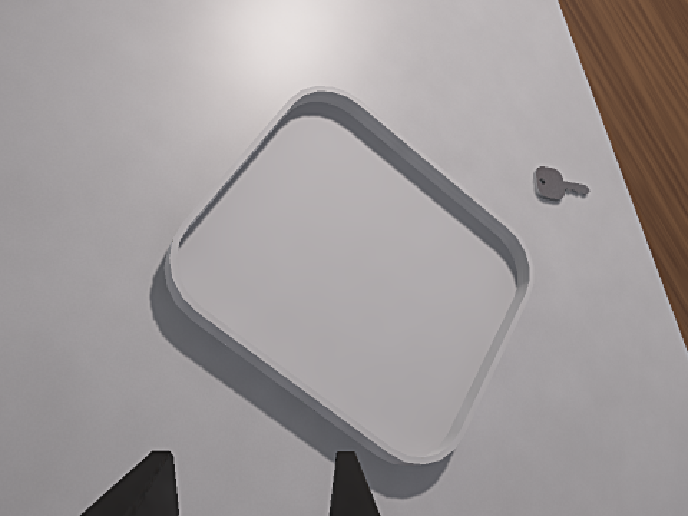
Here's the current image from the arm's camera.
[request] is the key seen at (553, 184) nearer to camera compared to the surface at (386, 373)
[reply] no
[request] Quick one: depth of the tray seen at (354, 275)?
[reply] About 33.9 cm from the camera.
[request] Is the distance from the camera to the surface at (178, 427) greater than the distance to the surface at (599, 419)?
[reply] no
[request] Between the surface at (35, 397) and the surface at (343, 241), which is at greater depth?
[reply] the surface at (343, 241)
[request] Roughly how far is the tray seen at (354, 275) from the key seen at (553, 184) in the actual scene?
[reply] It comes to 15.4 cm.
